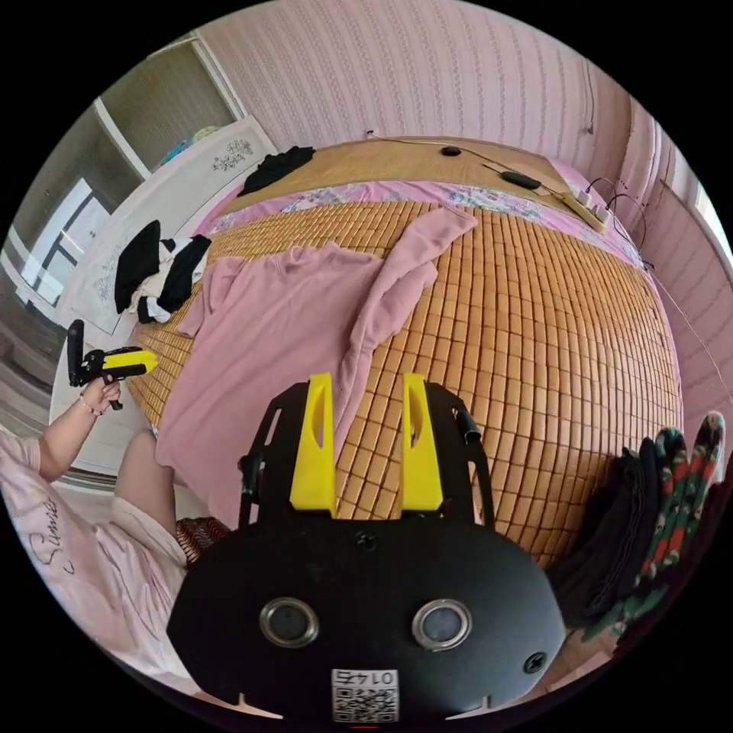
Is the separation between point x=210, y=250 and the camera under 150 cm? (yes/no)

Yes

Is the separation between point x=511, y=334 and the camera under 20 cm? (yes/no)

No

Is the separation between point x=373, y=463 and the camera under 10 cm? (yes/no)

No

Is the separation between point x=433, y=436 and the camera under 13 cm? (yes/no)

Yes

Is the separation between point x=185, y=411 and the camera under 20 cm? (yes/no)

No

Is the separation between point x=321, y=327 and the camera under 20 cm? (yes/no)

No

